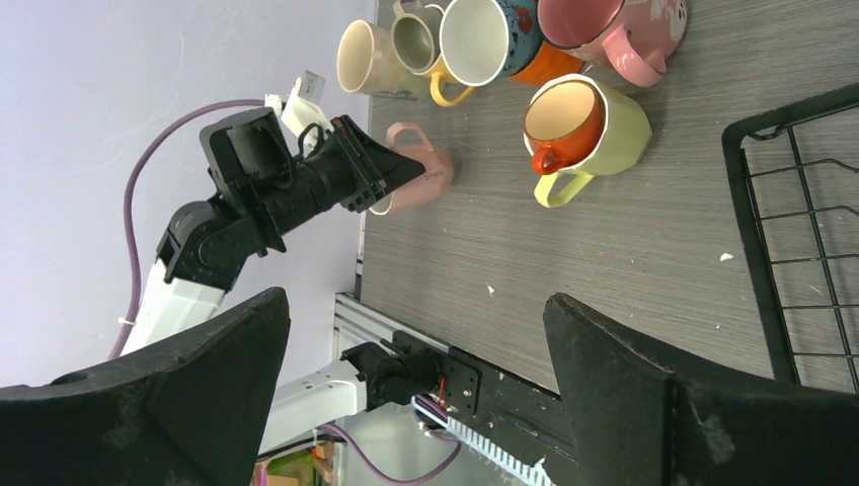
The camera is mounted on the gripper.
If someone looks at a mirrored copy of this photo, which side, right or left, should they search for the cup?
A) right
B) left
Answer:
B
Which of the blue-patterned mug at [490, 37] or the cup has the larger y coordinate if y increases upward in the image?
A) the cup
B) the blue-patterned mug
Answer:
B
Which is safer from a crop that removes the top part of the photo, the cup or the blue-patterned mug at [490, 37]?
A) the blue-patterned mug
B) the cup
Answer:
B
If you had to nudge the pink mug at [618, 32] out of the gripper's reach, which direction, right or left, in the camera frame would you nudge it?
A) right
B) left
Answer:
A
